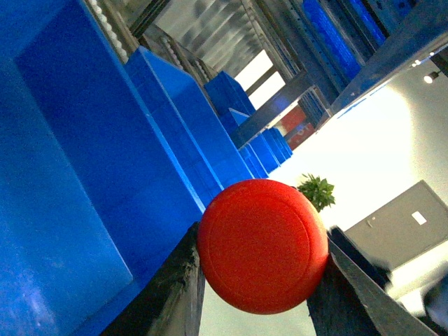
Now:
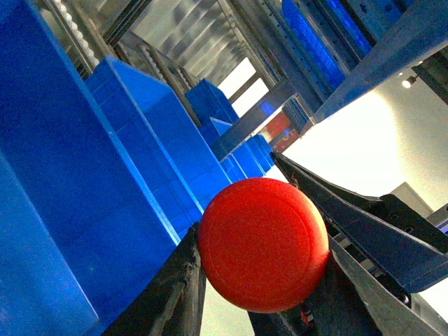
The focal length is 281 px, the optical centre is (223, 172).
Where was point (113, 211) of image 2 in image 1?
[149, 184]
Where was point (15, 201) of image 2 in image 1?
[63, 174]
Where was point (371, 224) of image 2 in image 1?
moved
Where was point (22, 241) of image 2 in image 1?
[71, 208]
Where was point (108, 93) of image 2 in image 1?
[140, 81]
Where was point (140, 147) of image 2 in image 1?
[168, 131]
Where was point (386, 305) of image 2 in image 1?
on the gripper
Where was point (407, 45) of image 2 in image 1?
[413, 38]
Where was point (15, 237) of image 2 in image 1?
[65, 204]
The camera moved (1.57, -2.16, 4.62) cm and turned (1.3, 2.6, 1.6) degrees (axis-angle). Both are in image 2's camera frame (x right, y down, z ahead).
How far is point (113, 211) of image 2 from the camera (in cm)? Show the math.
Match in image 1: (149, 184)
Lens distortion: small
With the camera's turn undone = (149, 184) rotated by (-1.3, -2.6, -1.6) degrees = (136, 193)
Shift in x = 136 - 113 = 23 px
Pixels from centre = 136 - 223 = -87 px
Depth = (focal length * move right - pixels from centre * move ahead) / shift = (281 * 1.57 - (-87) * 4.62) / 23 = (441.17 - (-401.94)) / 23 = 843.11 / 23 = 36.7 cm
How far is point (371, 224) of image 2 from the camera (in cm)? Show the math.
Match in image 1: it moved, so can't triangulate
Depth ~ 14.6 cm
